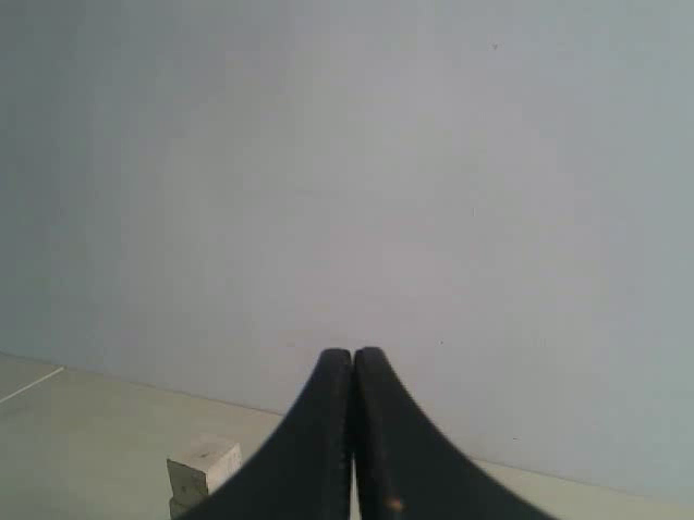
Q1. Not the pixel distance, the real one: how far is the plain grey wall at [348, 162] from the point at [114, 159]?
[A] 7.2in
[B] 14.5in
[C] 29.2in
[D] 3.6in
A1. B

Q2. Distance of the point at [655, 48] from the lens?
[A] 41.5in
[B] 20.1in
[C] 85.8in
A2. B

Q3. Find which of the point at [625, 304] and the point at [182, 436] lies farther from the camera.
[A] the point at [625, 304]
[B] the point at [182, 436]
A3. B

Q4. Depth-wise, how much farther is the point at [114, 159] than the plain grey wall at [348, 162]?
[A] 5.1in
[B] 1.3in
[C] 2.6in
A4. A

Q5. Please identify which of the point at [460, 126] and the point at [392, 314] is nearest the camera.
[A] the point at [460, 126]
[B] the point at [392, 314]
A5. A

Q6. In the actual world, the point at [625, 304] is how far from the point at [392, 314]?
[A] 66.0in
[B] 19.5in
[C] 35.9in
[D] 10.6in
A6. D

Q7. Kindly provide the distance between the point at [655, 48] and the point at [182, 436].
[A] 58.0in
[B] 29.8in
A7. B

Q8. distance from camera to the point at [587, 351]?
[A] 15.4in
[B] 24.7in
A8. B

